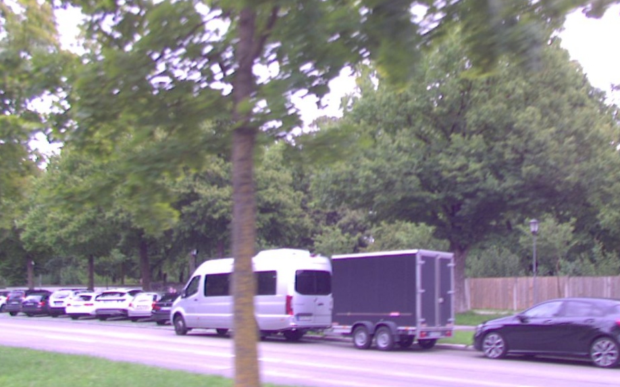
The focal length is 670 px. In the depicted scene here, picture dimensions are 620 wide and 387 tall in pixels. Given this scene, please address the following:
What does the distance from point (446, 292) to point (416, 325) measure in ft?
4.58

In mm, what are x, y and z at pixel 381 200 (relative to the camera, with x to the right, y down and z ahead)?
(2412, 243, 22237)

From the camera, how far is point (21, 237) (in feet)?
177

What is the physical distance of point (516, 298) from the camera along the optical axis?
1414 inches

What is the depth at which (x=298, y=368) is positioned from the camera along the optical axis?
13430 mm

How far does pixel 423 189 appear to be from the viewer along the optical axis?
25.2 metres

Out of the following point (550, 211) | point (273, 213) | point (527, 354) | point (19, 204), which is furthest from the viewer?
point (273, 213)

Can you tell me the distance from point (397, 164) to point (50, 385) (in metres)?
14.6

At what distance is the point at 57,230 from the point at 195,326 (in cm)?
1898

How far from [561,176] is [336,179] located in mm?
7752

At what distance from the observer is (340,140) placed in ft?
23.5

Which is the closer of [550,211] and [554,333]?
[554,333]

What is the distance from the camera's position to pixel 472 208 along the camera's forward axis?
73.7ft

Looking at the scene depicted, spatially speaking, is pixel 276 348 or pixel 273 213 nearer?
pixel 276 348

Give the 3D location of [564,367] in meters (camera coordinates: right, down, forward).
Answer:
(5.28, 3.48, 13.19)

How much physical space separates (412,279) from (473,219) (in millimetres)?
9085

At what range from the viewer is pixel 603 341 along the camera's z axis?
42.3 ft

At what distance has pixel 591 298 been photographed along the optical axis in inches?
1288

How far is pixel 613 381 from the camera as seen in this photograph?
35.0 ft

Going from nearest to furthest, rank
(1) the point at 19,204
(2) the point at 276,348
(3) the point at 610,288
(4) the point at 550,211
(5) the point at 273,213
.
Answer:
(1) the point at 19,204
(2) the point at 276,348
(4) the point at 550,211
(3) the point at 610,288
(5) the point at 273,213

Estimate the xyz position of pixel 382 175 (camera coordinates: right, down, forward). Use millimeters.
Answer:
(2495, -600, 22813)

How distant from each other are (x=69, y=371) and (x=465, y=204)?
15.9 m

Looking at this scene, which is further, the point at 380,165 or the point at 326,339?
the point at 380,165
